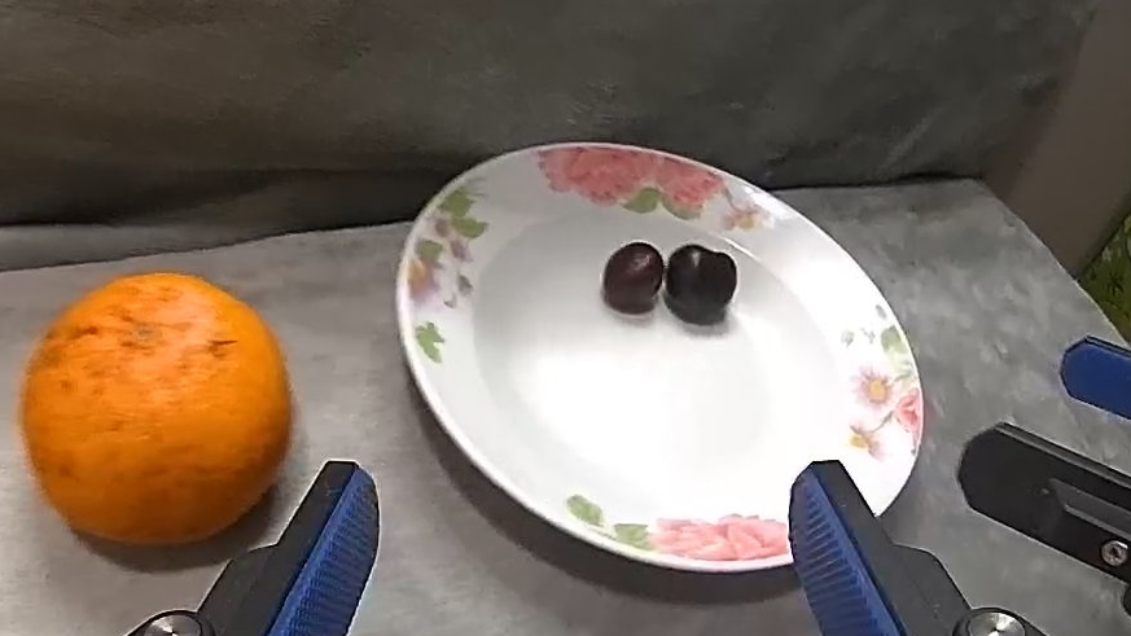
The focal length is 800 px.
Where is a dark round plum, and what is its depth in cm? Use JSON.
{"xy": [697, 276], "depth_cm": 28.6}
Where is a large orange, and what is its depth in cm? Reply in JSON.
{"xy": [157, 393], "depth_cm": 15.9}
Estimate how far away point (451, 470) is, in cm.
22.7
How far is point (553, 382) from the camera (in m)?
0.256
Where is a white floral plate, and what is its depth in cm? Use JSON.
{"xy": [661, 439], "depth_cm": 25.2}
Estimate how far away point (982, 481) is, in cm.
14.0
